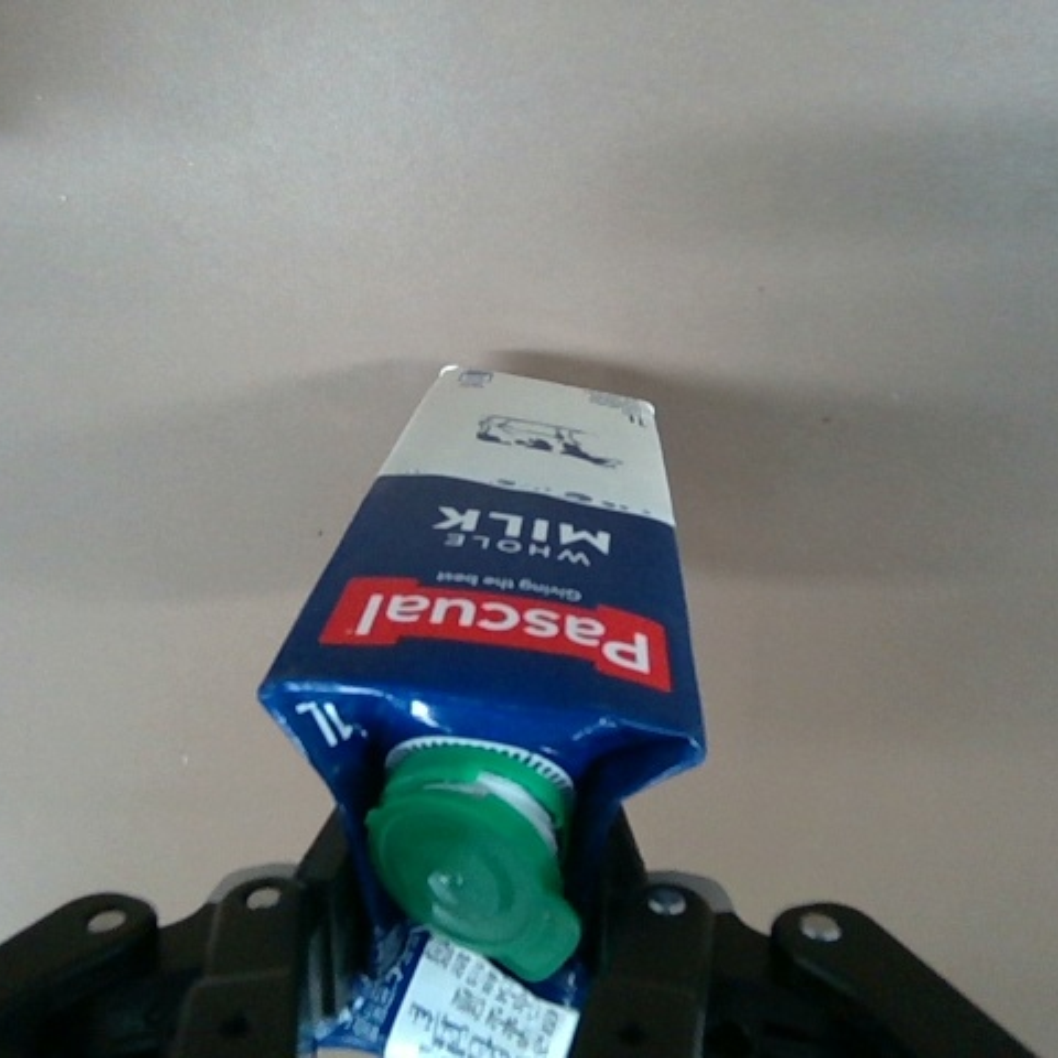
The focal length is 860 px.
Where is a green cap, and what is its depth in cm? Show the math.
Location: (474, 849)
Edge pixels: (381, 795), (562, 891)
Apparent size = sqrt((562 - 381)**2 + (891 - 795)**2) = 205 px
Actual size ~ 2.8 cm
Depth = focal length * actual size / apparent size = 860 * 2.8 / 205 = 11.7 cm
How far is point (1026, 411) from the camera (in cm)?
32.7
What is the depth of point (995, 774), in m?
0.40
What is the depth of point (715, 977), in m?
0.11
